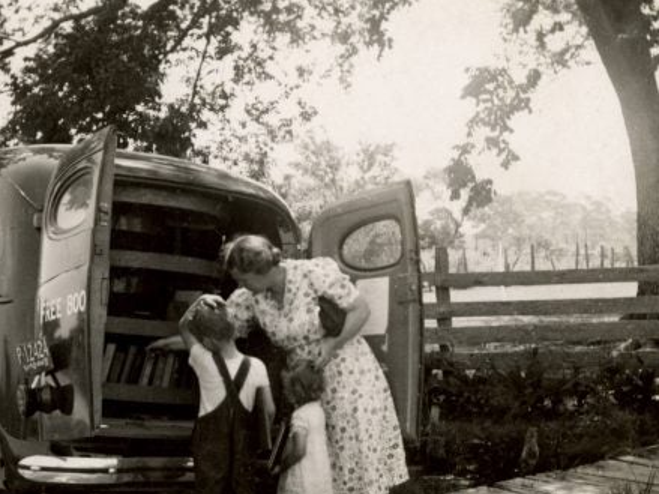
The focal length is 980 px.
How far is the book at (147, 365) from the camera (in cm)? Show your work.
Edges: (150, 350), (140, 385)
Actual size ≈ 21.3 cm
Size in pixels = √((150 − 140)² + (385 − 350)²) = 36 px
Distance = focal length × actual size / size in pixels = 980 × 21.3 / 36 = 579.8 cm
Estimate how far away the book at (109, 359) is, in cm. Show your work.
Edges: (112, 342), (103, 380)
Actual size ≈ 22.2 cm
Size in pixels = √((112 − 103)² + (380 − 342)²) = 39 px
Distance = focal length × actual size / size in pixels = 980 × 22.2 / 39 = 557.8 cm
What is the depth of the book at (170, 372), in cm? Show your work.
Edges: (172, 353), (165, 387)
Actual size ≈ 20.3 cm
Size in pixels = √((172 − 165)² + (387 − 353)²) = 35 px
Distance = focal length × actual size / size in pixels = 980 × 20.3 / 35 = 568.4 cm
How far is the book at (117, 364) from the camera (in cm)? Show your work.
Edges: (125, 346), (111, 382)
Actual size ≈ 22.3 cm
Size in pixels = √((125 − 111)² + (382 − 346)²) = 39 px
Distance = focal length × actual size / size in pixels = 980 × 22.3 / 39 = 560.4 cm
